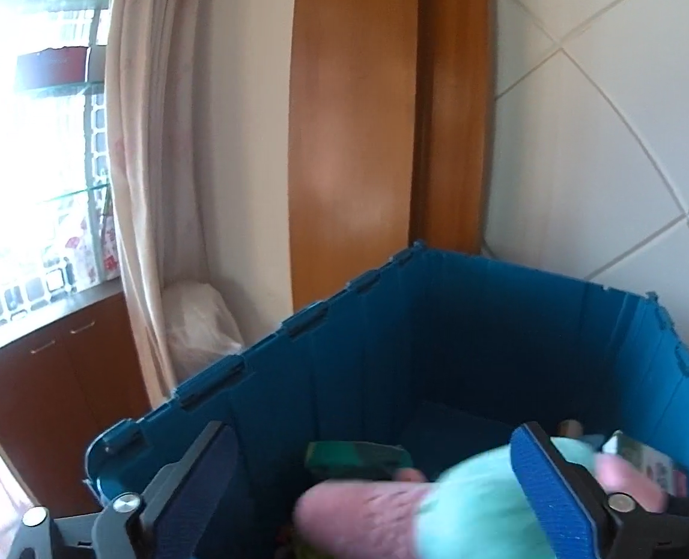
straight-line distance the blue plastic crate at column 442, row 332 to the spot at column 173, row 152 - 1.054 m
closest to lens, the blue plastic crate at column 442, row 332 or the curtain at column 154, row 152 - The blue plastic crate
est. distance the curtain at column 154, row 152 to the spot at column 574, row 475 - 1.222 m
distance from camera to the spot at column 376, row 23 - 0.586 m
